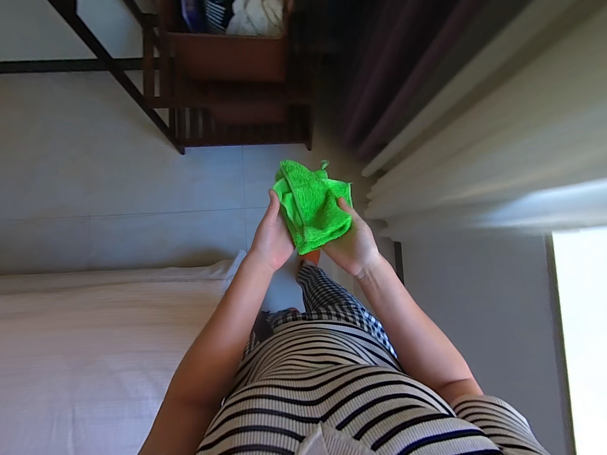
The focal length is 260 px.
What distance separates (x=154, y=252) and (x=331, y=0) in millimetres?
1366

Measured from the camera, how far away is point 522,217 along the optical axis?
58.1cm

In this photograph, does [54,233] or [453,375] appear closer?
[453,375]

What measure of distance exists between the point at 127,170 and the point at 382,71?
1.232m

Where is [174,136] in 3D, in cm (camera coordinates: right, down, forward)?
(-63.3, -44.8, 129.3)

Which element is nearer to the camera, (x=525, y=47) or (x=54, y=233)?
(x=525, y=47)

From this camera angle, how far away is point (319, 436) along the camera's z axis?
218 mm

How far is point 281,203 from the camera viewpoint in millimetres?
412

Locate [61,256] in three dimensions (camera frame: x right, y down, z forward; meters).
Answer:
(-1.174, 0.141, 1.277)

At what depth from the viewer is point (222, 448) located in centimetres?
21.6

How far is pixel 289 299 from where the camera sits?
4.452 feet

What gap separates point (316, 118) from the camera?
127.8 centimetres

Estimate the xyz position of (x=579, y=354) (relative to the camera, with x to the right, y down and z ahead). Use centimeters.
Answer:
(63.3, 29.3, 60.6)

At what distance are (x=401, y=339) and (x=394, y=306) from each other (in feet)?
0.171

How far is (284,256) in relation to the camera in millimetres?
435

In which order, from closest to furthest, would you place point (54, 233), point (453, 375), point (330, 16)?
point (453, 375), point (330, 16), point (54, 233)

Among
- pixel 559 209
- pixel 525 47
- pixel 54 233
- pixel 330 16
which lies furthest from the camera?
pixel 54 233

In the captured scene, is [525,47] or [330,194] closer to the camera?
[330,194]

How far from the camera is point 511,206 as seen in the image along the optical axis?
0.590 metres

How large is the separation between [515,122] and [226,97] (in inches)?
38.93

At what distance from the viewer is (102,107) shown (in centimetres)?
156.0

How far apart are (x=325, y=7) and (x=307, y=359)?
1207mm

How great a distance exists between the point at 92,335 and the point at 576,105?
1330 millimetres
